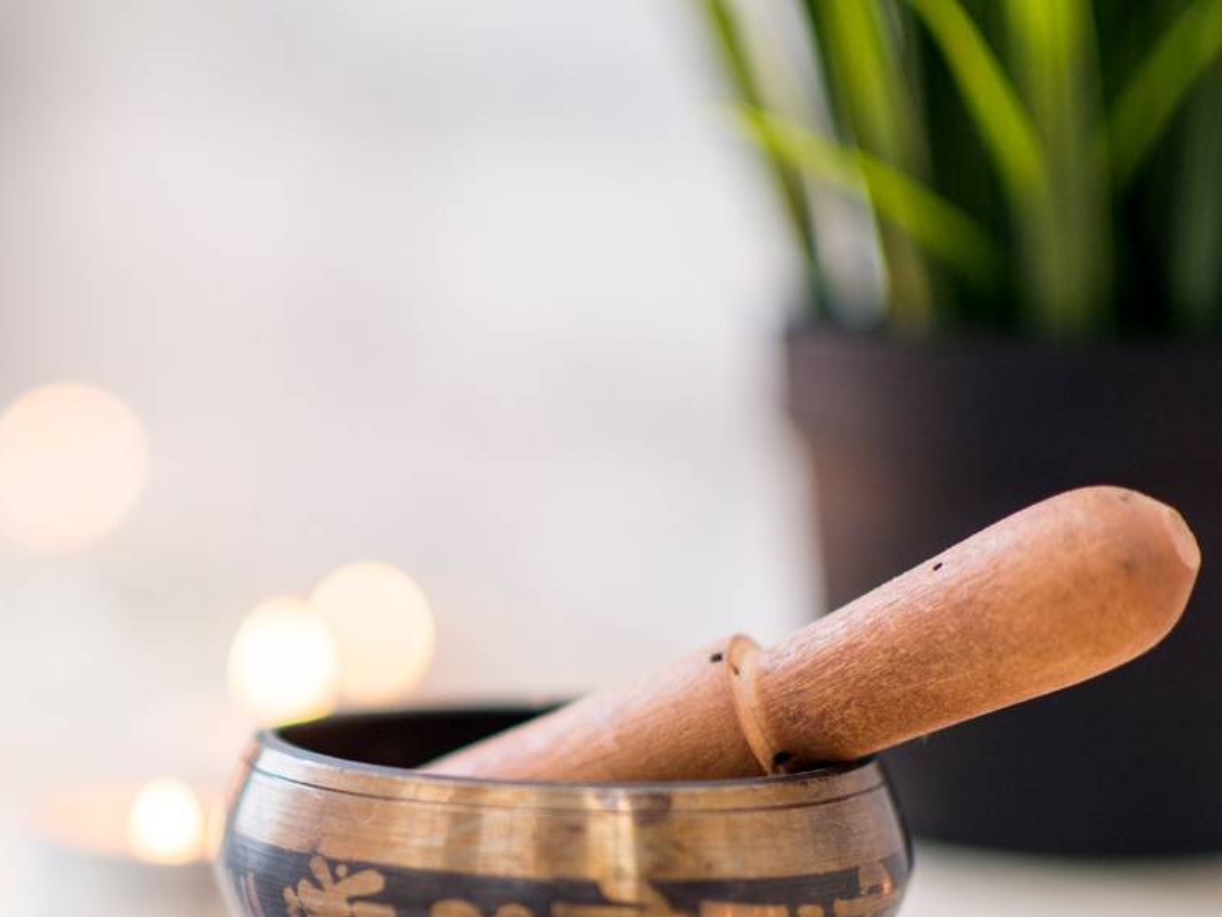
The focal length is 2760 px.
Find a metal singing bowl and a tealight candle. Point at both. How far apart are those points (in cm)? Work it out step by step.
Metal singing bowl: pixel (553, 895), depth ~ 34.6 cm
Tealight candle: pixel (126, 861), depth ~ 45.2 cm
Difference across the image ~ 6.1 cm
Depth difference = 45.2 - 34.6 = 10.6 cm
Total distance = sqrt(difference across the image**2 + depth difference**2) = sqrt(6.1**2 + 10.6**2) = 12.2 cm
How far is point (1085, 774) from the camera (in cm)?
47.6
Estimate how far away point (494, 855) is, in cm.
34.8
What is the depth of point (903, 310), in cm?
50.3
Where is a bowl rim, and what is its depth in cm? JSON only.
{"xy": [545, 796], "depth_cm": 34.9}
